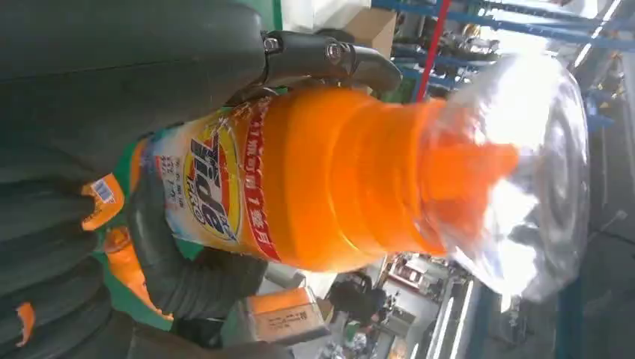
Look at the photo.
Point (376, 40) has a depth from the camera of 964 millimetres.
